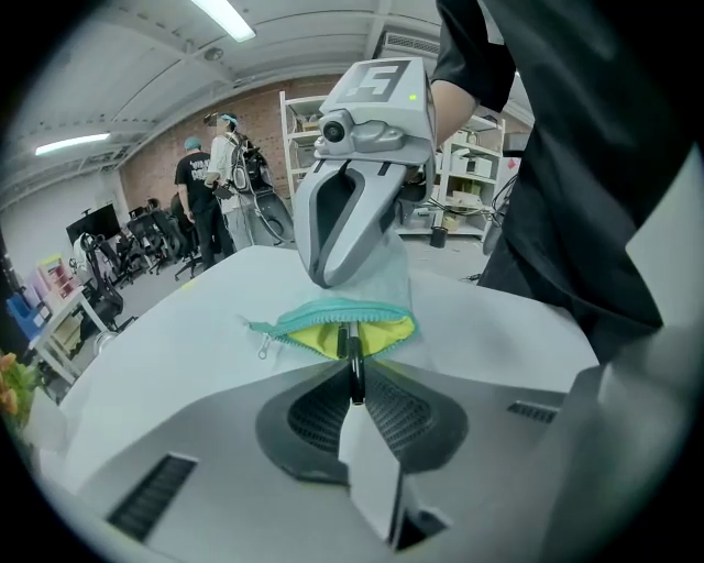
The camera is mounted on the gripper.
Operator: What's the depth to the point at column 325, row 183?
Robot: 5.2 inches
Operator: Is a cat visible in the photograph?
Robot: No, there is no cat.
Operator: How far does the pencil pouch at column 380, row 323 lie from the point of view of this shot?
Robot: 5.1 inches
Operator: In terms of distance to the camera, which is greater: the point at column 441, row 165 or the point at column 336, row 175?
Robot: The point at column 441, row 165
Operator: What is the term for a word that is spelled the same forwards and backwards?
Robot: A palindrome
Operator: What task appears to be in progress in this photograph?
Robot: A pen is being moved into or out of an open zippered pouch using a gripper.
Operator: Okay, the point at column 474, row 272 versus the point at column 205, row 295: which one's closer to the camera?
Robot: The point at column 205, row 295
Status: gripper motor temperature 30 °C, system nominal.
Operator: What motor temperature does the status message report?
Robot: 30 °C
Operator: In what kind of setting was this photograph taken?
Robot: It was taken indoors at a white table in an office or workshop space.
